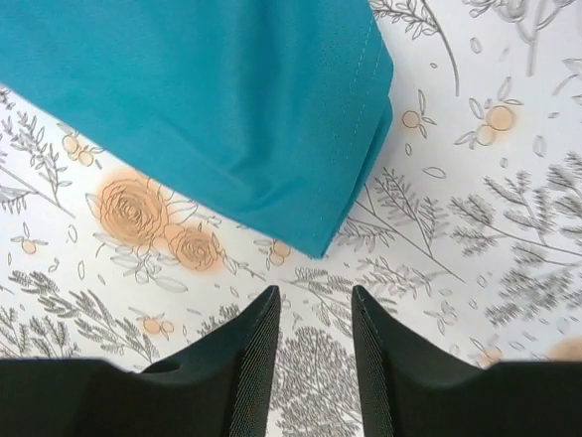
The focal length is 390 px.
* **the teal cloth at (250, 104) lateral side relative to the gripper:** left
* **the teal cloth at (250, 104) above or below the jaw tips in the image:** above
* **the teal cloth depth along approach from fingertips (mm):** 95
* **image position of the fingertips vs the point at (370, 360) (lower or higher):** higher
